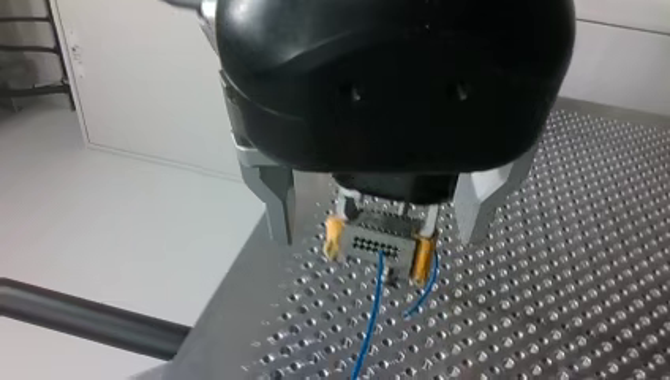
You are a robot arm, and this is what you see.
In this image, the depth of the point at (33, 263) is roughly 129.9cm.
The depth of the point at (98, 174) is 164.6cm.
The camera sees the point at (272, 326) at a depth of 36.4cm.
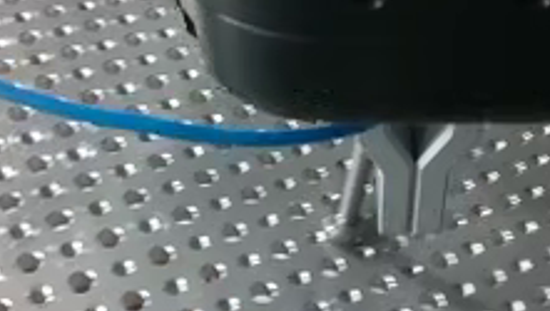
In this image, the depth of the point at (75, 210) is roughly 29.1cm.
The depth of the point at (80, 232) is 28.5cm.
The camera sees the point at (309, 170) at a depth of 31.4cm.
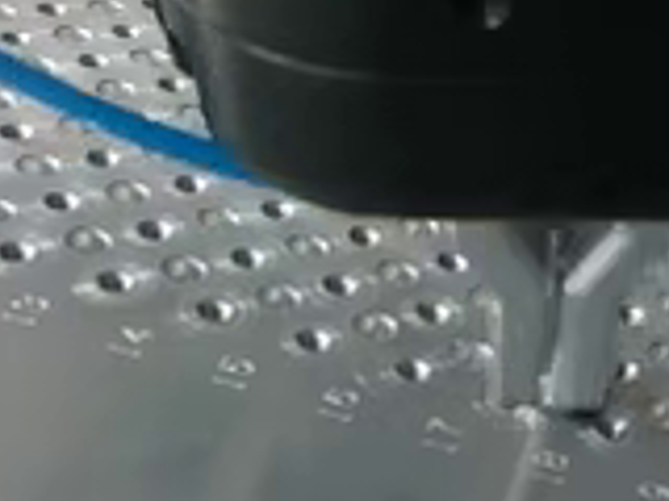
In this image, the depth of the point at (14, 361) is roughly 22.6cm.
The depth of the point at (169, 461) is 21.2cm.
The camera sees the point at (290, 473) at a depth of 21.4cm.
